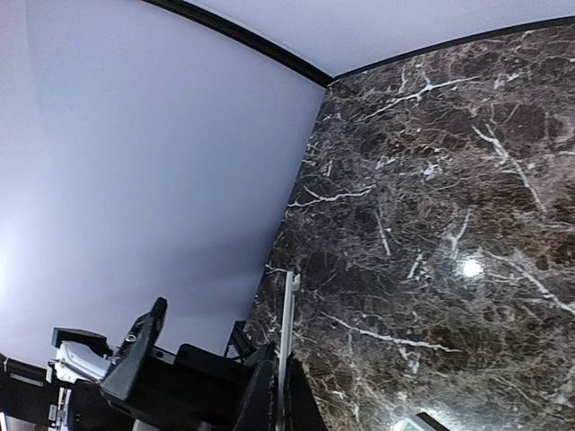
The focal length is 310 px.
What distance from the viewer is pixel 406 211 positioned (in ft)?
1.453

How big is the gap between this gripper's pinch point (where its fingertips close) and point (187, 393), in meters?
0.136

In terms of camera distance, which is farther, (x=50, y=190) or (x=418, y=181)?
(x=50, y=190)

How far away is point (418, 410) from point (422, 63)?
565 millimetres

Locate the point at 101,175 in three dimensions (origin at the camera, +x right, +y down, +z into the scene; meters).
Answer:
(-0.403, -0.093, 0.617)

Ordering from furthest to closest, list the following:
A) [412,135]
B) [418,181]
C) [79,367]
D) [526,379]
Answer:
1. [412,135]
2. [418,181]
3. [79,367]
4. [526,379]

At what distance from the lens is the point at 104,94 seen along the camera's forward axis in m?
0.591

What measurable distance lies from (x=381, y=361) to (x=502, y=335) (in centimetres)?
18.3

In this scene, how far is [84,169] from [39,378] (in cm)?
57.1

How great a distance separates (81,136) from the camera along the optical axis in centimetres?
58.2

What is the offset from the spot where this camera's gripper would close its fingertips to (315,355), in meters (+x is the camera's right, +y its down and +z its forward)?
(0.065, 0.196, 0.418)

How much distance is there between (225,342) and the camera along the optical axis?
80.6cm

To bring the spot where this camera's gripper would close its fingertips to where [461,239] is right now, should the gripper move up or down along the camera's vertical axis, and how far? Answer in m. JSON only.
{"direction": "up", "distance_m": 0.023}

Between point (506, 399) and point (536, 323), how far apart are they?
87mm

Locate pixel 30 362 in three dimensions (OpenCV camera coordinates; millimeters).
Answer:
(-664, 389, 569)

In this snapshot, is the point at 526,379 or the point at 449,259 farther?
the point at 449,259

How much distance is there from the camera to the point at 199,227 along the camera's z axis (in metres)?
0.733

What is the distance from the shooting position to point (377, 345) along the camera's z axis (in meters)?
0.409

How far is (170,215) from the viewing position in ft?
2.297

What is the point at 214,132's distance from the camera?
719 mm

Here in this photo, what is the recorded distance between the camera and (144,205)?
0.670m

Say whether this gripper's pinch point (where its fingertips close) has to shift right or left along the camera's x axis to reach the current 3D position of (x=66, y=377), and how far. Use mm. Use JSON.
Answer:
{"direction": "left", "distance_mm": 316}

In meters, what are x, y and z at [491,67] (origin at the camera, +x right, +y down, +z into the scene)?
(0.318, -0.223, 0.348)

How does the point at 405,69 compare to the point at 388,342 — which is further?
the point at 405,69

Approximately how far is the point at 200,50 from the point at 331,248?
22.22 inches

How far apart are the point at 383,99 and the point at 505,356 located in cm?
49.9

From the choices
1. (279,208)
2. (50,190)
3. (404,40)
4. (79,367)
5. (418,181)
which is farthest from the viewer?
(279,208)
